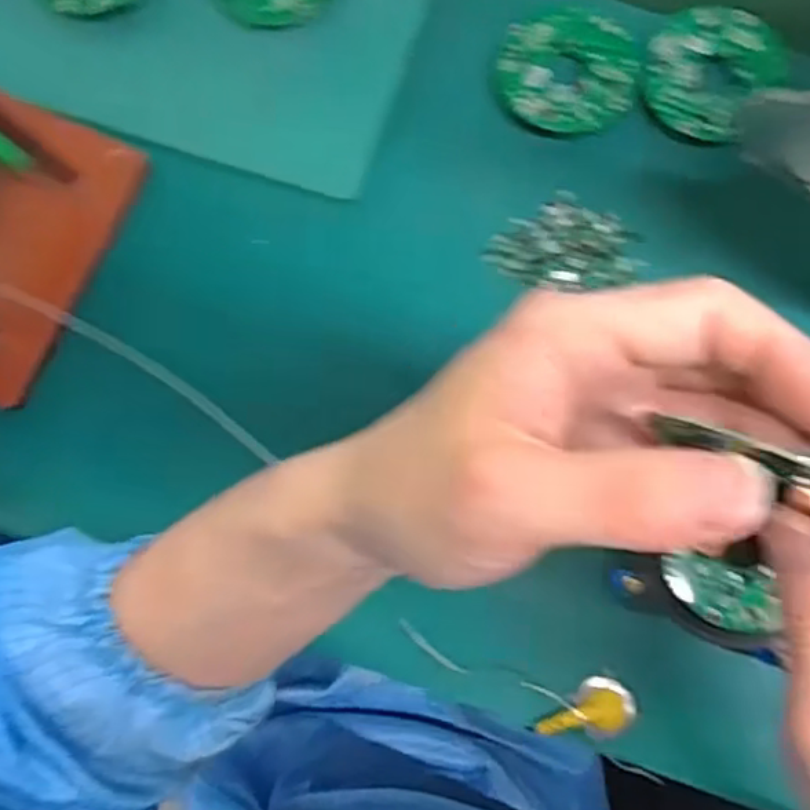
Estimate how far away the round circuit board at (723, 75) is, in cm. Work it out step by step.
Endpoints: (642, 73), (788, 73)
Real size ~ 6.9 cm
Apparent size = 788 - 642 = 146 px
Focal length ~ 850 px
Distance = focal length * real size / apparent size = 850 * 6.9 / 146 = 40.2 cm
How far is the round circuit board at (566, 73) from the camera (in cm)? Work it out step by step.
Endpoints: (492, 71), (640, 71)
Real size ~ 7.2 cm
Apparent size = 640 - 492 = 148 px
Distance = focal length * real size / apparent size = 850 * 7.2 / 148 = 41.4 cm
